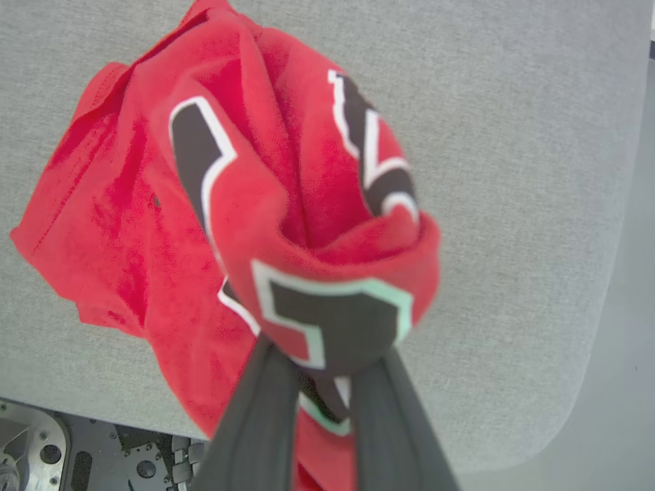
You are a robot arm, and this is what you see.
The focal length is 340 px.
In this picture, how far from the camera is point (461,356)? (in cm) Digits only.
24.2
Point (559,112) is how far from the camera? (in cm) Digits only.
23.8
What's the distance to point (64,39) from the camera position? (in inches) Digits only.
7.5
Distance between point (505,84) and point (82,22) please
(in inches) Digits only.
10.8
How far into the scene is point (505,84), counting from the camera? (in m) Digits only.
0.230
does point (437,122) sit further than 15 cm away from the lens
Yes
